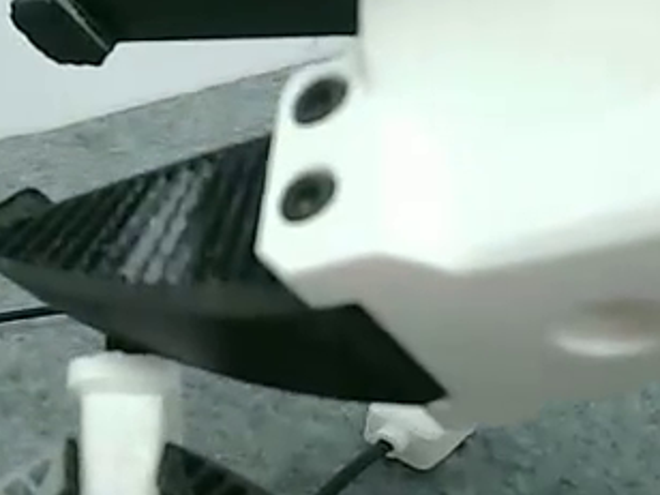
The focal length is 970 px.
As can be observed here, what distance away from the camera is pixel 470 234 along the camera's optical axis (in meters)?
0.08

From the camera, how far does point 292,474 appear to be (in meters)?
0.35

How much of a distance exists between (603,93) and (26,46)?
0.50 m

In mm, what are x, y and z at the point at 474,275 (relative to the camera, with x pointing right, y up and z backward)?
(12, -2, -81)

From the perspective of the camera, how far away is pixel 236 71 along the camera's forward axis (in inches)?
26.18

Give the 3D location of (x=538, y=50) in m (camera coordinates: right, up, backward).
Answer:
(0.017, 0.016, -0.086)

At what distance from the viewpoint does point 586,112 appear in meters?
0.08

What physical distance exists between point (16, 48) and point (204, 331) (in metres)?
0.47

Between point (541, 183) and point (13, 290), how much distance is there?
377mm

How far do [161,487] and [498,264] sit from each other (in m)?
0.05

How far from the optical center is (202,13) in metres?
0.16

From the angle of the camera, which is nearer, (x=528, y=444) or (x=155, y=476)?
(x=155, y=476)

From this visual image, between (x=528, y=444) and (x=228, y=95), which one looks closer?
(x=528, y=444)

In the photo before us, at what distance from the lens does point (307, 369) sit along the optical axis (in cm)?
9.6

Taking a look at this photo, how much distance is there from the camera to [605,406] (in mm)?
414

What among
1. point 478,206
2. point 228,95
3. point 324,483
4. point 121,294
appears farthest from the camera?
point 228,95

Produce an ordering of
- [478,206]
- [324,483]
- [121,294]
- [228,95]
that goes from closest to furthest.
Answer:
[478,206] → [121,294] → [324,483] → [228,95]

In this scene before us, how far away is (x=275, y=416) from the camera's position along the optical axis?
1.219ft

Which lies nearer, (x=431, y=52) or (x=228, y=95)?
(x=431, y=52)

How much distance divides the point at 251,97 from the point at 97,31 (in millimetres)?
497

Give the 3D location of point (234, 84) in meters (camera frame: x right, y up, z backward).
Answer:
(-0.065, 0.112, -0.668)

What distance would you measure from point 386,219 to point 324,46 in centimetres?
64.7

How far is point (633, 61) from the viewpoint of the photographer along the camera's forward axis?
0.08 meters
